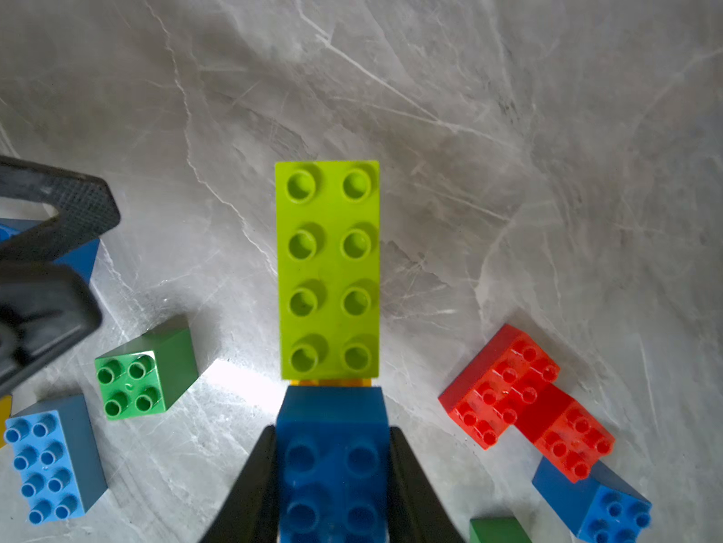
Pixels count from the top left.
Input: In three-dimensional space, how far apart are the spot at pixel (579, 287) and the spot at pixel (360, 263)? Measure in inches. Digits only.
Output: 7.0
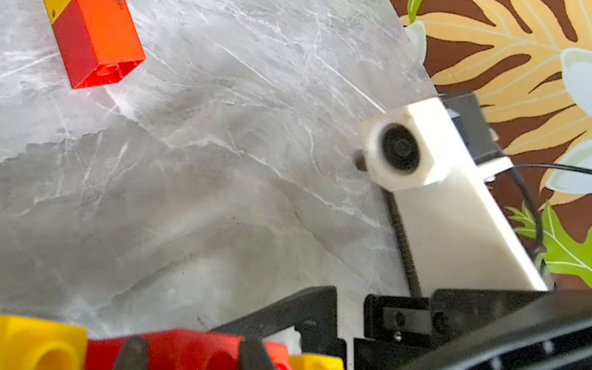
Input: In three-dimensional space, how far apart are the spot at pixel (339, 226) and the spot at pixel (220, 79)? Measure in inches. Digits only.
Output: 5.7
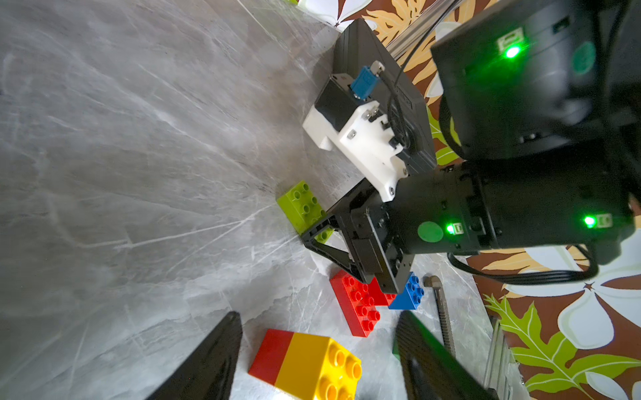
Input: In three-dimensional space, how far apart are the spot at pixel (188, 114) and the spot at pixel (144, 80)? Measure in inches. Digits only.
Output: 1.5
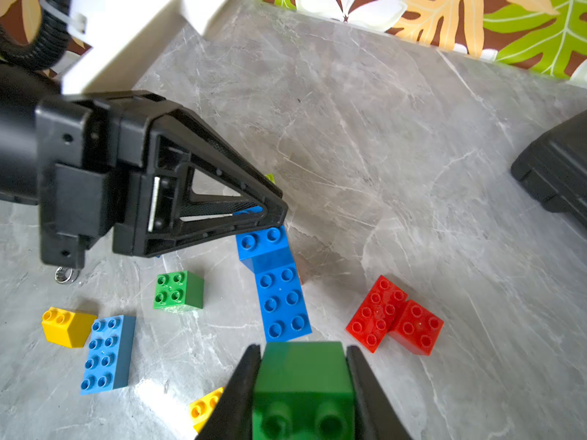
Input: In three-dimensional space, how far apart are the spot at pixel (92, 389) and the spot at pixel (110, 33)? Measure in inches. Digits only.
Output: 11.2
